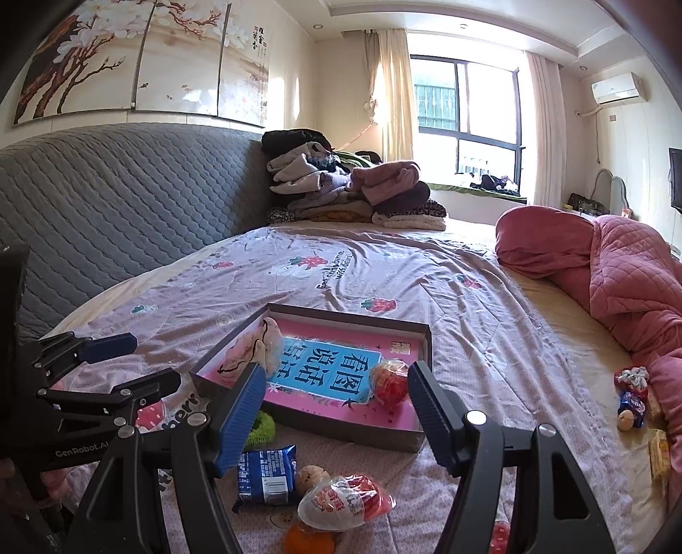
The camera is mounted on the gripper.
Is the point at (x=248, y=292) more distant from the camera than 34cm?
yep
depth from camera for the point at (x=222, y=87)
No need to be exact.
Depth: 110cm.
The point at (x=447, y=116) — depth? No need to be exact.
Somewhere near 263cm.
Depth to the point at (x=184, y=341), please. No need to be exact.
Roughly 41cm.
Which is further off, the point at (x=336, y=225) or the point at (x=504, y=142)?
the point at (x=504, y=142)
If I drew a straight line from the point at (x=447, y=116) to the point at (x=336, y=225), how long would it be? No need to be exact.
~287cm
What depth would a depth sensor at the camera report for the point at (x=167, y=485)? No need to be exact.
It's about 18cm away.
